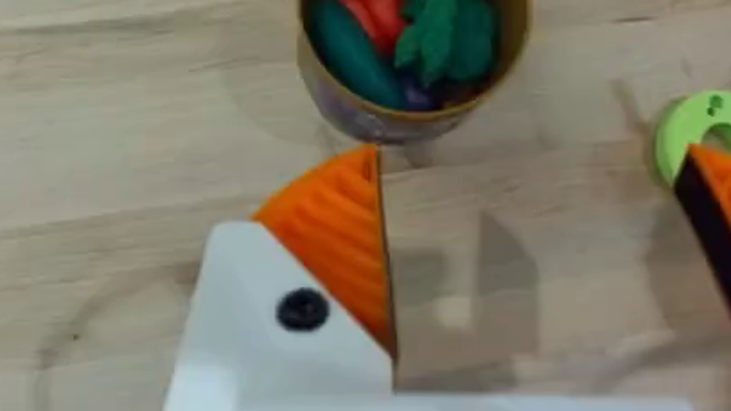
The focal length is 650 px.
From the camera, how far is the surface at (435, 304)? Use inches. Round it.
19 inches
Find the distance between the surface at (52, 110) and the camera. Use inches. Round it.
17 inches
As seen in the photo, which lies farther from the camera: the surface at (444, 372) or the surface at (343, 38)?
The surface at (444, 372)
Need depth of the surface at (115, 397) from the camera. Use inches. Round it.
18 inches
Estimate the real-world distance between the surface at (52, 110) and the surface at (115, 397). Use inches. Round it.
8 inches
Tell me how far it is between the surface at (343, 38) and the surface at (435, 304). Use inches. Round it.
8 inches
